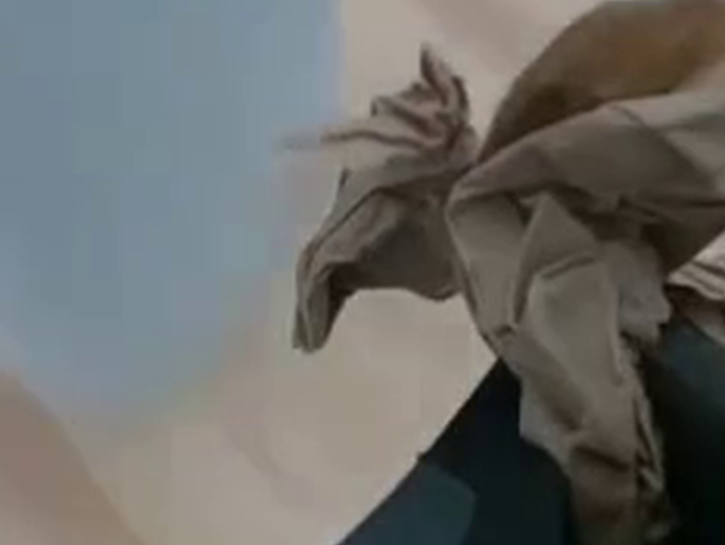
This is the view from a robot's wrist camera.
Q: What's the camera's distance to pixel (505,154)? Report lengths in centimetres.
A: The camera is 9.5 cm from pixel (505,154).
Q: How far is the crumpled paper wad at (570,219) away from pixel (623,144)? Report lengths in centimetres.
A: Around 0.9 cm.
Q: distance camera the crumpled paper wad at (570,219)
Report lengths in centimetres.
A: 9.3 cm or so.
Q: distance camera pixel (4,372)
Report lengths in centimetres.
A: The camera is 31.1 cm from pixel (4,372).
